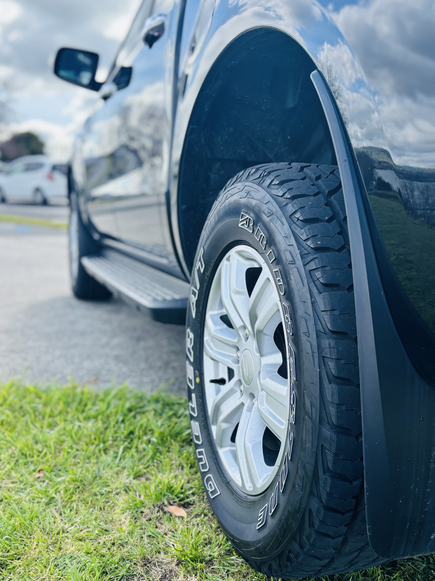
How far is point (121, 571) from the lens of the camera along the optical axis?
5.05 ft

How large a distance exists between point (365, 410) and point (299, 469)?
0.22 metres

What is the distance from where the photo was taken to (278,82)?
170 centimetres

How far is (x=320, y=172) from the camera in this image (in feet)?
4.81

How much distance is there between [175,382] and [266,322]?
60.8 inches

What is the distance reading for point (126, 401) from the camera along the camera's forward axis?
2563mm

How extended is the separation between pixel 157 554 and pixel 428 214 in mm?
1176

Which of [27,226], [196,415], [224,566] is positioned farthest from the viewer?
[27,226]

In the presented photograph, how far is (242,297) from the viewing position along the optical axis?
5.47 ft

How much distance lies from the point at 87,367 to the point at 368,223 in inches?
90.9

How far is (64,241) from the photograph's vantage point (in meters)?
10.1

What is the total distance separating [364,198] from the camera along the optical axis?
1181mm

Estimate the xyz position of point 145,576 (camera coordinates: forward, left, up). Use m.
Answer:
(1.54, 0.19, -0.76)

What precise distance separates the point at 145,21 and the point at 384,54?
208 cm

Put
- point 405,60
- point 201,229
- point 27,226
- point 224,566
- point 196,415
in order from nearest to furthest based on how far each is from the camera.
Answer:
point 405,60 → point 224,566 → point 196,415 → point 201,229 → point 27,226

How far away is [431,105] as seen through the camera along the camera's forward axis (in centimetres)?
100

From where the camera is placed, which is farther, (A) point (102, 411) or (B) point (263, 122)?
(A) point (102, 411)

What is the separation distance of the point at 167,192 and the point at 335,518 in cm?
145

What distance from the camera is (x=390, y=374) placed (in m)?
1.14

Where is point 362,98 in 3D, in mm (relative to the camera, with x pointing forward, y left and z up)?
(1132, -272, 358)

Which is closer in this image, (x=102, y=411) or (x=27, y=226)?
(x=102, y=411)

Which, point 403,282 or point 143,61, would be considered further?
point 143,61

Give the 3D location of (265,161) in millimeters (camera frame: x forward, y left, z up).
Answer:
(2067, -165, 440)
